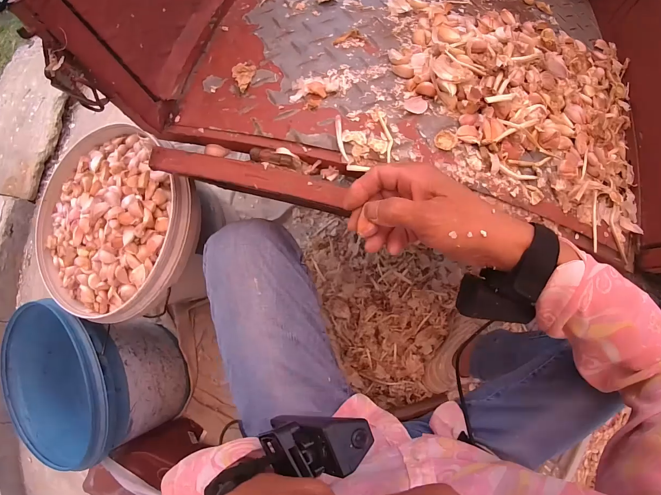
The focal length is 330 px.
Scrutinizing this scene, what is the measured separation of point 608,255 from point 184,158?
0.515 m

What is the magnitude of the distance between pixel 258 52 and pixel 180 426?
857mm

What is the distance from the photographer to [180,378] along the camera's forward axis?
2.159 feet

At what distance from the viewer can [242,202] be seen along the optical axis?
2.559 feet

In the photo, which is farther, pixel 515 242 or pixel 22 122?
pixel 22 122

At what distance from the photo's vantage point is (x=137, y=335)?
573mm

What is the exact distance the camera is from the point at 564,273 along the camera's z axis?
0.629ft

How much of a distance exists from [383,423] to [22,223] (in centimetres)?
118.3

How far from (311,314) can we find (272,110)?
0.777 ft

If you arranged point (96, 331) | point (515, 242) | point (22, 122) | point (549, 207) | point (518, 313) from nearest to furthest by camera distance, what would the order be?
1. point (515, 242)
2. point (518, 313)
3. point (549, 207)
4. point (96, 331)
5. point (22, 122)

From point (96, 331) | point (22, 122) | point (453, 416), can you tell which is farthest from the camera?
point (22, 122)

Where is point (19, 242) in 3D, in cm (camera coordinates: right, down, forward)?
(-103.3, -4.0, 75.3)

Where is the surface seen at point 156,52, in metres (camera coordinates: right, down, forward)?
(-0.178, -0.211, 0.273)

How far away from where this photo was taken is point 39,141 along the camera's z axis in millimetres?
781

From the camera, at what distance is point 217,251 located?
1.162 ft

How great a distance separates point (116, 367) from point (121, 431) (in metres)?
0.117

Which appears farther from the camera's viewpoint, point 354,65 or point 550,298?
point 354,65

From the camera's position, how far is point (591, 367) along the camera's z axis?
211mm

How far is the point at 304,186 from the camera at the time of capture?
12.71 inches

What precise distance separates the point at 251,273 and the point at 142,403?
39.6 cm

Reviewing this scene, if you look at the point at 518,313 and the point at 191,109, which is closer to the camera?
the point at 518,313

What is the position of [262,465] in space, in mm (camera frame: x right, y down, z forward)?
(-37, 122, 155)

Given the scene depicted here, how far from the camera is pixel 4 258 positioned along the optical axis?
2.294ft
